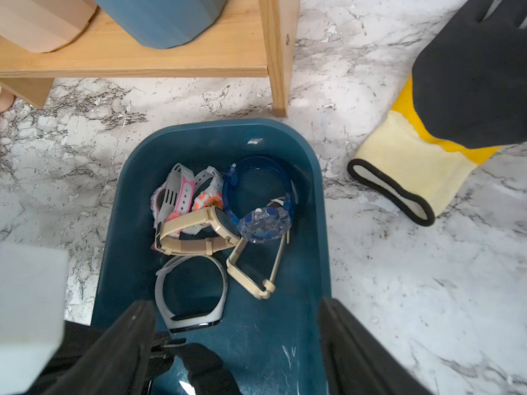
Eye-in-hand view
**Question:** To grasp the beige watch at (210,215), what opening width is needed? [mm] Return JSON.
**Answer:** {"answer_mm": 38}

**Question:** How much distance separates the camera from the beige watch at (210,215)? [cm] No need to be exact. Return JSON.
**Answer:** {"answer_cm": 21}

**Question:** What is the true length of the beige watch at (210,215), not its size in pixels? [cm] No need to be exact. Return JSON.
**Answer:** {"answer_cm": 7}

